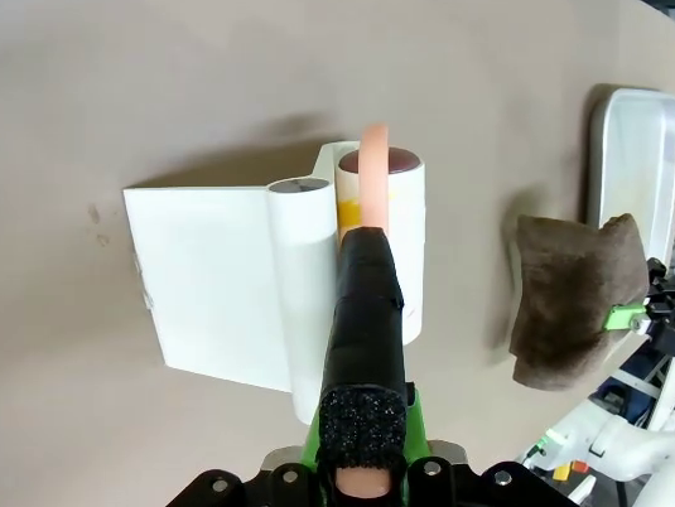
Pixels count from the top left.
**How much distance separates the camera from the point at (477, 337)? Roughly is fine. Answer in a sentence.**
From where the picture was taken, the point at (477, 337) is about 40 centimetres away.

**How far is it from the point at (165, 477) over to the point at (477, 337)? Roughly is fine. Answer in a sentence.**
The distance from the point at (165, 477) to the point at (477, 337) is 29 centimetres.

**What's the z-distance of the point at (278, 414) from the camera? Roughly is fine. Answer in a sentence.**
Along the camera's viewing axis, the point at (278, 414) is 30 centimetres out.

